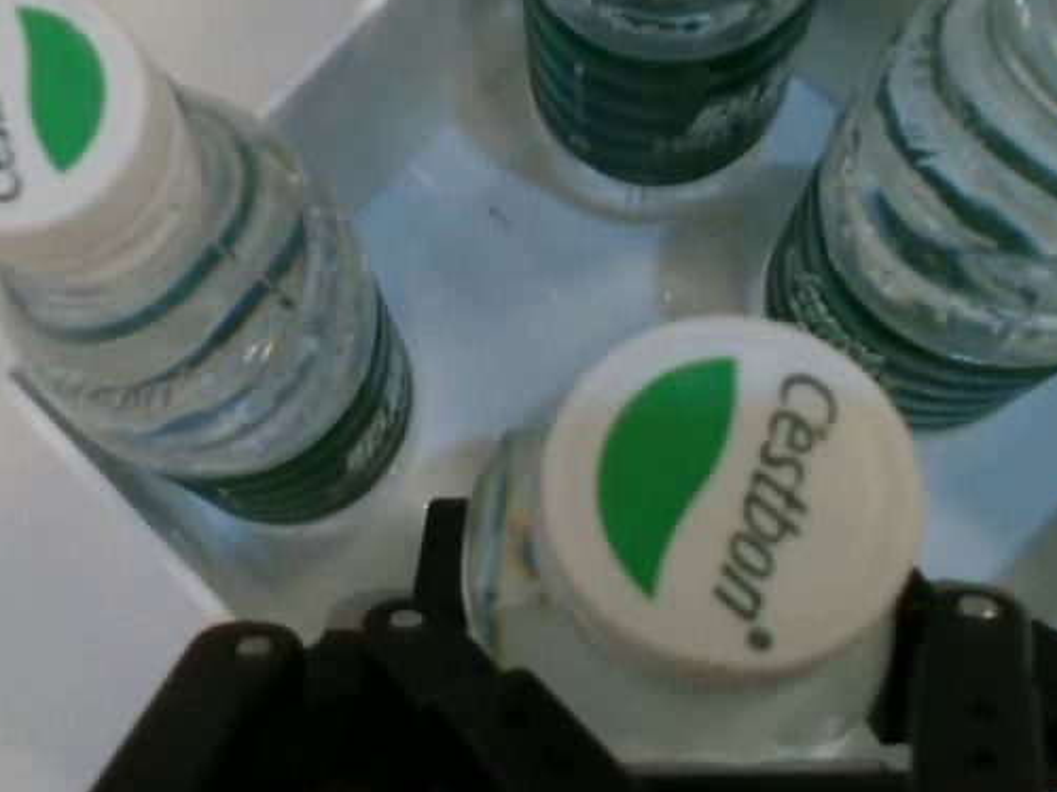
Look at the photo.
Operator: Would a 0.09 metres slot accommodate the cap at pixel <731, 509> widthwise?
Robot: Yes.
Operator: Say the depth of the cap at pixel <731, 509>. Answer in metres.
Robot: 0.137 metres.
